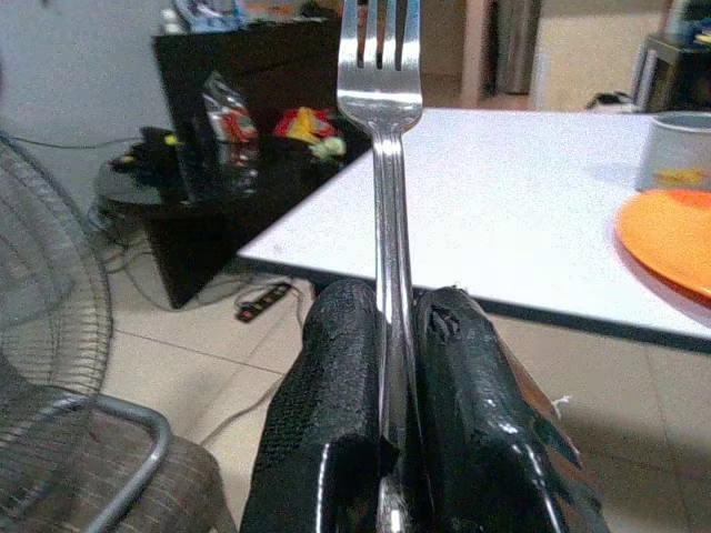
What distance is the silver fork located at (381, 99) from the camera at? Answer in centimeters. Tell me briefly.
12.9 cm, roughly.
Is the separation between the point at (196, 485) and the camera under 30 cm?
no
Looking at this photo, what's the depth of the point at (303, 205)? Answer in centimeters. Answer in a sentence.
The depth is 56.7 cm.
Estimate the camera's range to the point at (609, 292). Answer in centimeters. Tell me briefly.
Around 37.4 cm.
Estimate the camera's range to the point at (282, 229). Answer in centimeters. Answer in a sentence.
Its depth is about 51.4 cm.
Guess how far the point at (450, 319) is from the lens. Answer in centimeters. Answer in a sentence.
The point at (450, 319) sits about 7.5 cm away.
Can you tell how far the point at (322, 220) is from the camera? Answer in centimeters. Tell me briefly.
Approximately 52.7 cm.
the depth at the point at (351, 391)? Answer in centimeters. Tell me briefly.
About 6.1 cm.
